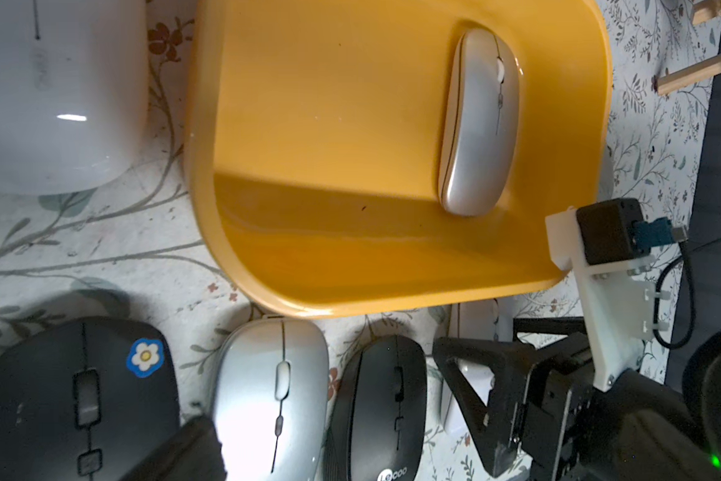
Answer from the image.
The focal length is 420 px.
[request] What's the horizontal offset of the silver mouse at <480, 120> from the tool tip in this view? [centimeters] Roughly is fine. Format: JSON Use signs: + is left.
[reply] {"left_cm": -4}
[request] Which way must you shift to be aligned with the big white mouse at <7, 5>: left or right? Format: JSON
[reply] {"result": "left"}
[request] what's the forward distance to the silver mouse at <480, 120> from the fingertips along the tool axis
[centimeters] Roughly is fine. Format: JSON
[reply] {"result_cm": 18}
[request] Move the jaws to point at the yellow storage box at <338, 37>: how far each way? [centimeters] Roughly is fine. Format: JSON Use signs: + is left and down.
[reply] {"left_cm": 4, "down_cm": -6}
